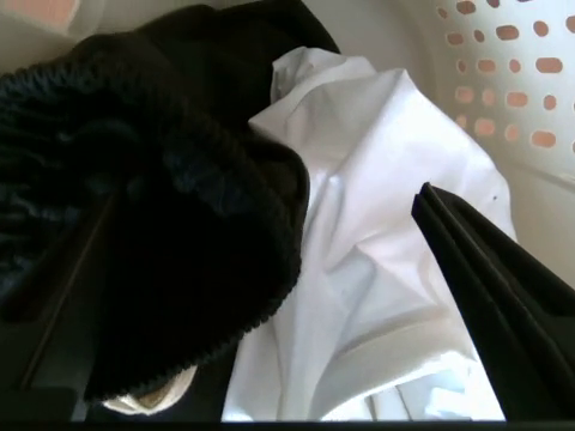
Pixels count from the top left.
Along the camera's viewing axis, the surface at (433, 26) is 39.1 cm out.
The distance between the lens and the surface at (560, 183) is 34.9 cm.
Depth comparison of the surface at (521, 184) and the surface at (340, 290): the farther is the surface at (521, 184).
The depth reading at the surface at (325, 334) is 21.0 cm.
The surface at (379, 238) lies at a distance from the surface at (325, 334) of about 6.1 cm.
